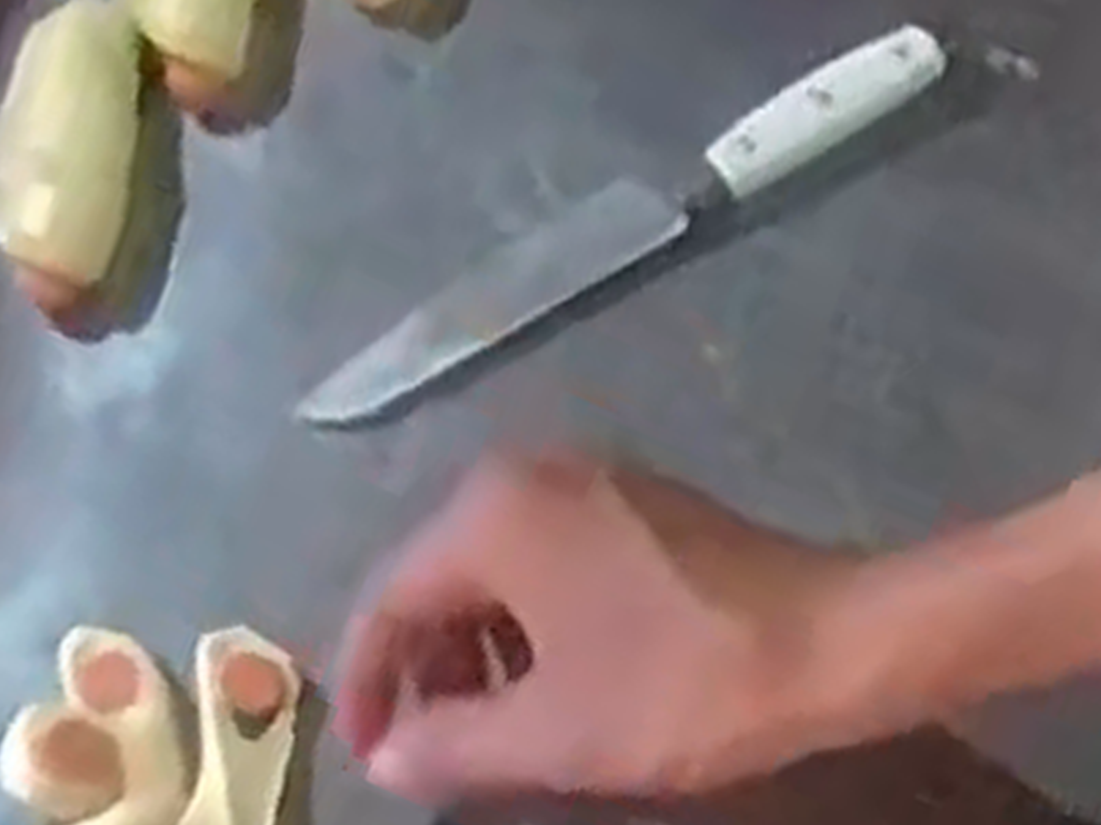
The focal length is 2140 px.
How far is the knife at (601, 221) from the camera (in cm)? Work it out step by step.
Edge pixels: (301, 418), (943, 44)
Actual span across the line of sight ≈ 21.3 cm
Span in the image = √((943 - 301)² + (418 - 44)²) = 743 px
Depth = focal length · actual span / span in the image = 2140 · 21.3 / 743 = 61.3 cm
